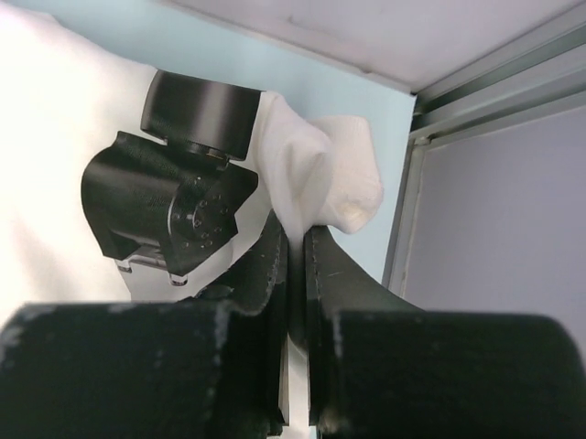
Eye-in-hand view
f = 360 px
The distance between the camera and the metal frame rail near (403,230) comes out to 11.4 inches.
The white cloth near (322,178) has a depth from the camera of 5.1 inches.
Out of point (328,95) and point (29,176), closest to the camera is point (29,176).
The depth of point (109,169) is 6.5 inches.
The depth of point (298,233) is 4.7 inches.
